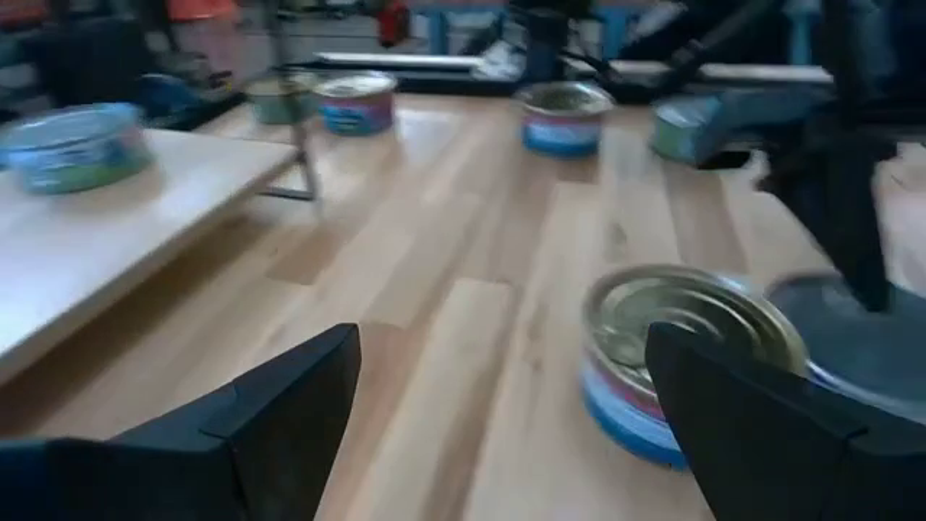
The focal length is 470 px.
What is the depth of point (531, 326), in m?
0.26
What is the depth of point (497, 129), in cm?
49.0
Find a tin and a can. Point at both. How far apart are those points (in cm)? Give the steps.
Tin: at (75, 149), depth: about 30.3 cm
Can: at (355, 94), depth: about 47.2 cm
Offset in the image plane: about 17.3 cm
Depth offset = 47.2 - 30.3 = 16.9 cm
Straight-line distance = sqrt(offset in the image plane^2 + depth offset^2) = sqrt(17.3^2 + 16.9^2) = 24.2 cm
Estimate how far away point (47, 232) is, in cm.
27.4
